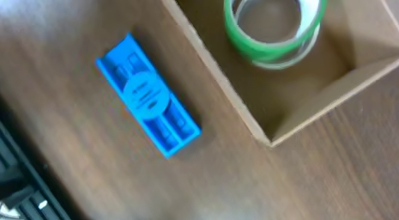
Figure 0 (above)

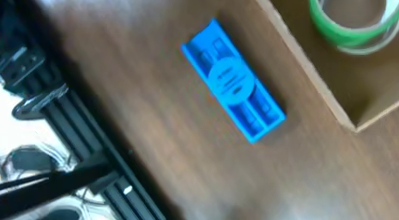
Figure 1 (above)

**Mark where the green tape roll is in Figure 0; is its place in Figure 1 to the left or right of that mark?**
right

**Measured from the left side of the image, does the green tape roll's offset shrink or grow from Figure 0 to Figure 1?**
grow

